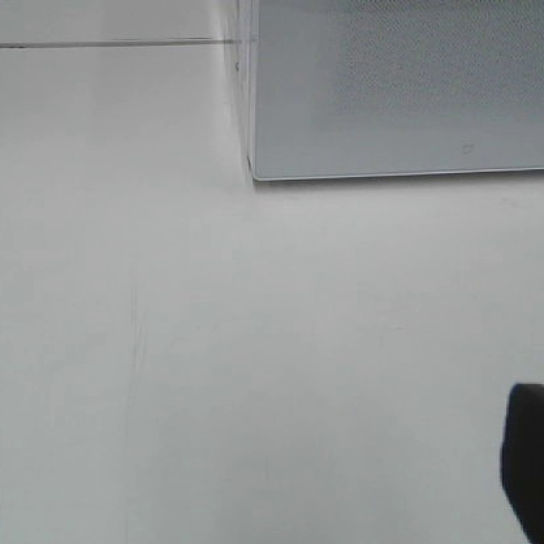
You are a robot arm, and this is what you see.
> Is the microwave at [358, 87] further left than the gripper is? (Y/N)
N.
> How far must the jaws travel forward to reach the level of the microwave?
About 0.410 metres.
